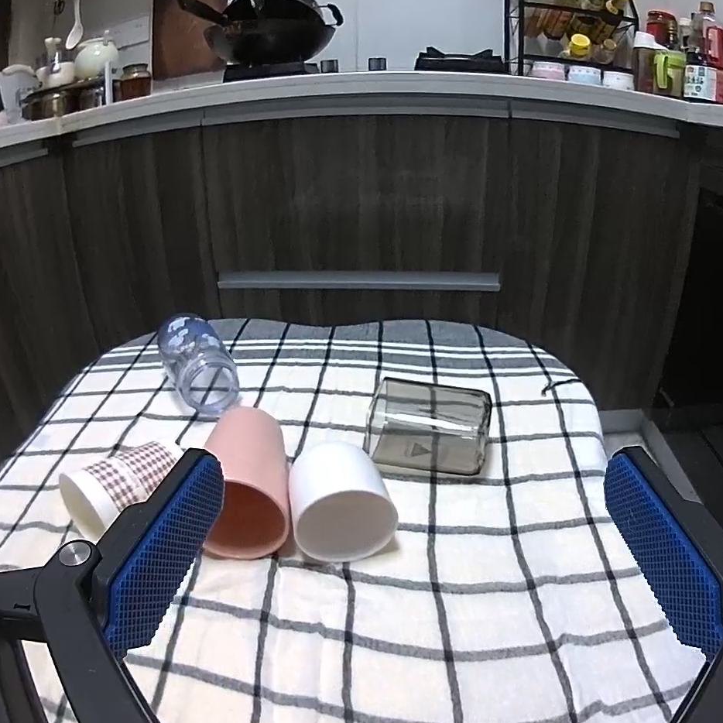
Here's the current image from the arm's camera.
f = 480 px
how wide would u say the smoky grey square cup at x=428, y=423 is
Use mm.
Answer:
The span of the smoky grey square cup at x=428, y=423 from edge to edge is 72 mm.
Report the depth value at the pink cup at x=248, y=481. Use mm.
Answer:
Looking through the camera, the pink cup at x=248, y=481 is about 262 mm away.
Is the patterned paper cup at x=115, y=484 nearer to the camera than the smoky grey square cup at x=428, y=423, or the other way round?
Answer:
Of the smoky grey square cup at x=428, y=423 and the patterned paper cup at x=115, y=484, the shallower in depth is the patterned paper cup.
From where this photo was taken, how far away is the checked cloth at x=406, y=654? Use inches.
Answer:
The depth of the checked cloth at x=406, y=654 is 8.7 in.
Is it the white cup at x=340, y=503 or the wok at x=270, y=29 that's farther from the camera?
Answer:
Comparing the white cup at x=340, y=503 with the wok at x=270, y=29, the object at greater depth is the wok.
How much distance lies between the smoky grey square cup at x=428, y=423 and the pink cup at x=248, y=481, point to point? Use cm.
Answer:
The distance from the smoky grey square cup at x=428, y=423 to the pink cup at x=248, y=481 is 14.7 cm.
